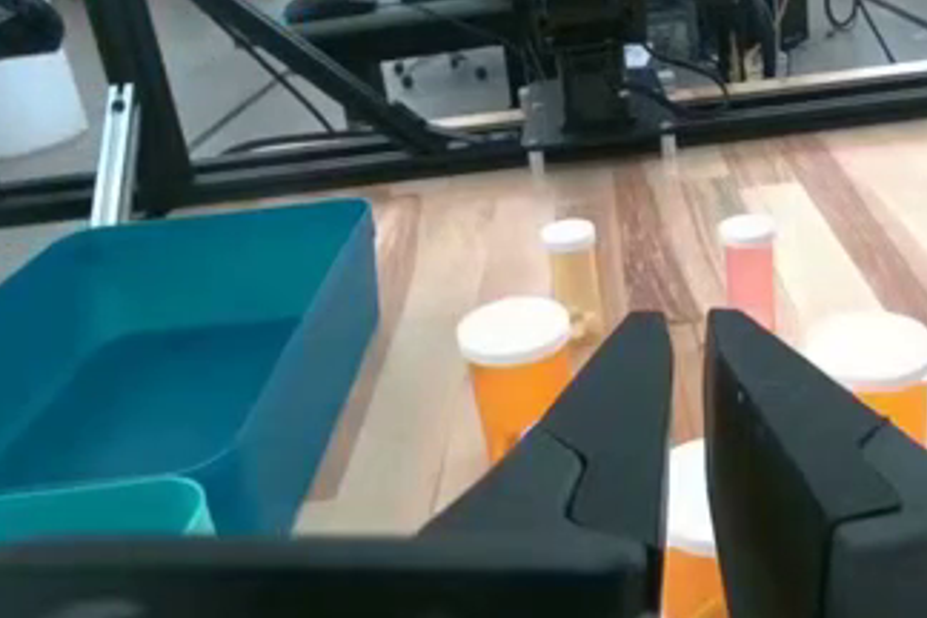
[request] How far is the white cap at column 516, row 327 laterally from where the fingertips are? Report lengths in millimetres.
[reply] 36 mm to the left
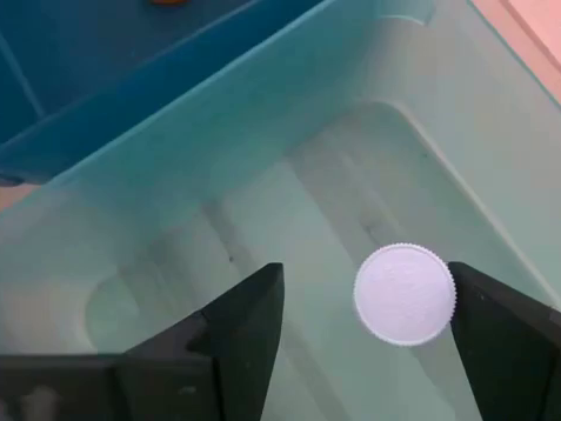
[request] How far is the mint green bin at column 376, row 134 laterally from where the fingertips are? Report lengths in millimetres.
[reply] 12 mm to the right
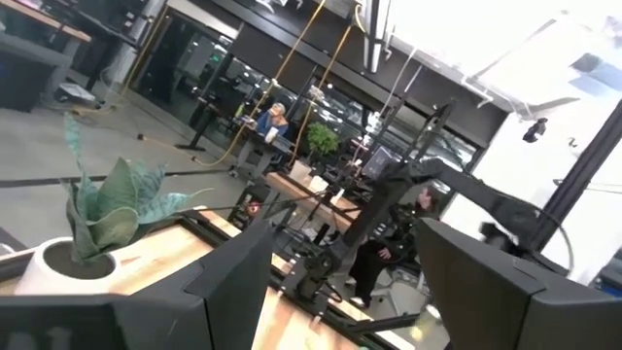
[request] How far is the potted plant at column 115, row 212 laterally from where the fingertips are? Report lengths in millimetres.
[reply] 226 mm to the left
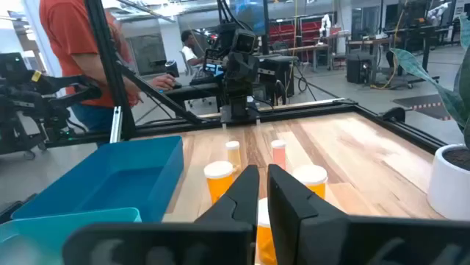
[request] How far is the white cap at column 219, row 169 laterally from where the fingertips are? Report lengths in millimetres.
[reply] 36 mm to the left
